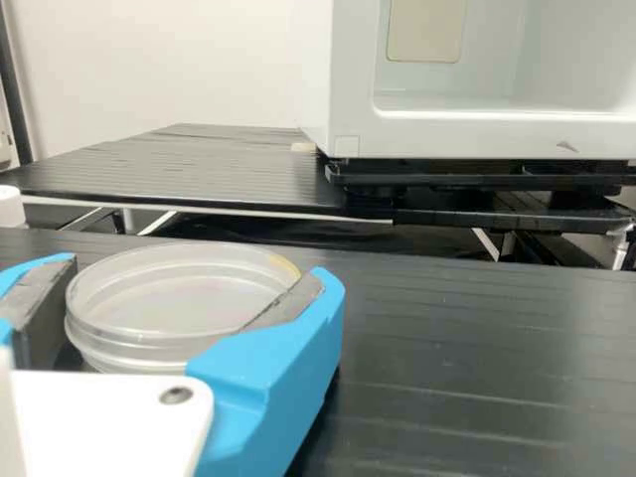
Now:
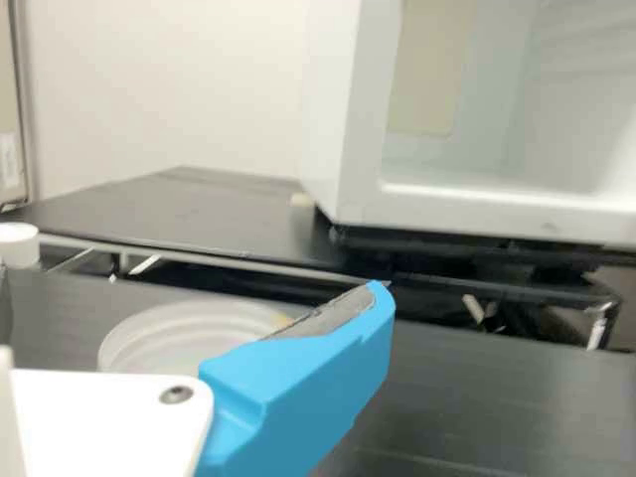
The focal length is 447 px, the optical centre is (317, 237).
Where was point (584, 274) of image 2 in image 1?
[607, 197]
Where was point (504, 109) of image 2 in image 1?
[514, 26]
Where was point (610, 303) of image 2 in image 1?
[631, 225]
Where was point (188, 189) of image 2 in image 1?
[183, 143]
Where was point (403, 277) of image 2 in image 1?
[407, 214]
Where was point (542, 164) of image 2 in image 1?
[557, 83]
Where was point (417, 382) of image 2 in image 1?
[415, 315]
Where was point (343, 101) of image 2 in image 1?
[328, 21]
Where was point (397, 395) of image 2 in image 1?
[391, 330]
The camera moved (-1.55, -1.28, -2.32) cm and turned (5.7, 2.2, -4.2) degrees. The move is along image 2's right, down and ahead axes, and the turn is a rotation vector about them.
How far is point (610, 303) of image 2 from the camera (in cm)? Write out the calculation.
Same point in image 1: (631, 225)
Lens distortion: small
Corrected for the turn = (631, 225) rotated by (-5.7, -2.2, 4.2) degrees = (606, 291)
Shift in y = 291 - 303 = -12 px
Pixels from centre = 291 - 237 = 54 px
Depth = (focal length * move down - pixels from centre * move ahead) / shift = (447 * (-1.28) - 54 * (-2.32)) / (-12) = (-572.16 - (-125.28)) / (-12) = -446.88 / (-12) = 37.2 cm
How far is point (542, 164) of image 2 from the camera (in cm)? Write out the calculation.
Same point in image 1: (557, 83)
Lens distortion: small
Corrected for the turn = (557, 83) rotated by (-5.7, -2.2, 4.2) degrees = (538, 150)
Shift in y = 150 - 164 = -14 px
Pixels from centre = 150 - 237 = -87 px
Depth = (focal length * move down - pixels from centre * move ahead) / shift = (447 * (-1.28) - (-87) * (-2.32)) / (-14) = (-572.16 - 201.84) / (-14) = -774 / (-14) = 55.3 cm
